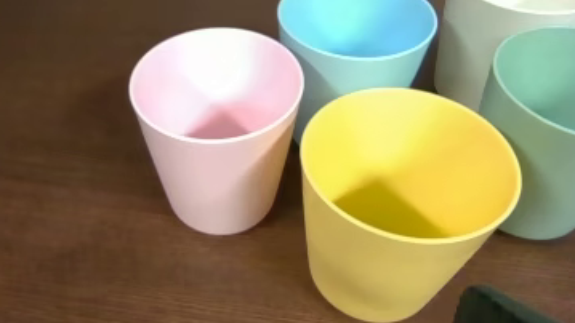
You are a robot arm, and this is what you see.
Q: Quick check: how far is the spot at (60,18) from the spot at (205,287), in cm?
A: Roughly 27.5 cm.
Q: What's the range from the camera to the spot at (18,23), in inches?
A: Looks like 15.5 in.
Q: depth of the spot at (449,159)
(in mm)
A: 229 mm.
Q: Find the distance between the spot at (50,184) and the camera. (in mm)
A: Looks like 285 mm.
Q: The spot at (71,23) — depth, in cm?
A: Its depth is about 39.7 cm.
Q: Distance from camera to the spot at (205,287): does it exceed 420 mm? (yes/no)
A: no
